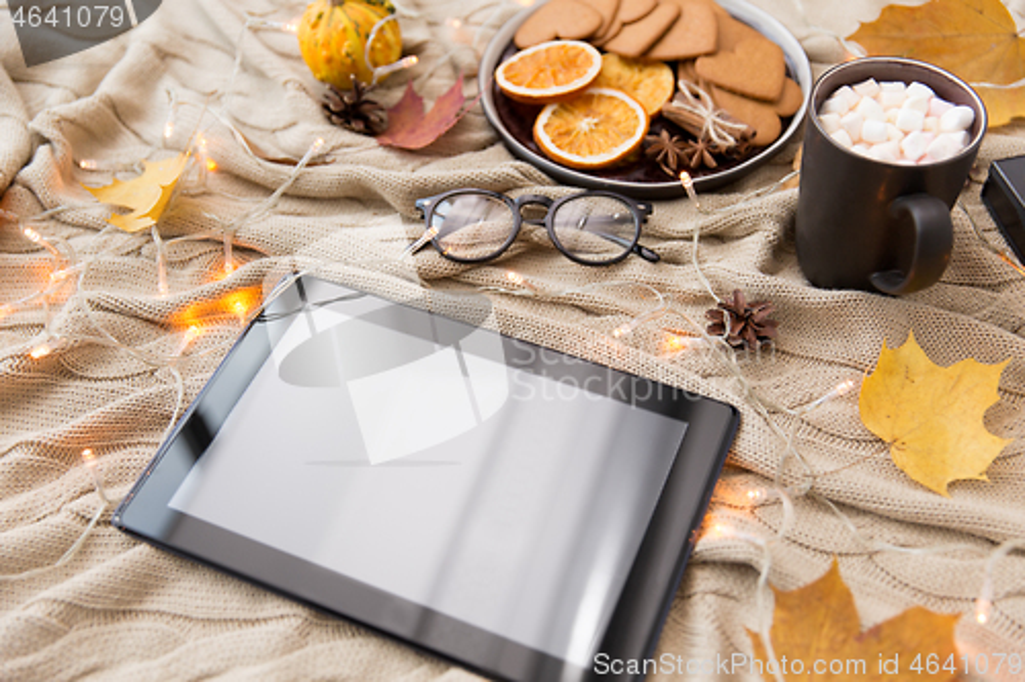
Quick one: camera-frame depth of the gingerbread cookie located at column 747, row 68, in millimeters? 615 millimeters.
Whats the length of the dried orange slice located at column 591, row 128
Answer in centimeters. 7.0 centimeters.
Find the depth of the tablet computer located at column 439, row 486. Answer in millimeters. 501 millimeters.
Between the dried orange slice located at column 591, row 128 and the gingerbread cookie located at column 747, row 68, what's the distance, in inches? 4.1 inches.
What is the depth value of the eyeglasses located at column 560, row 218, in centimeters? 59.8 centimeters.
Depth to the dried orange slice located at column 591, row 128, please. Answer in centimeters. 60.9 centimeters.
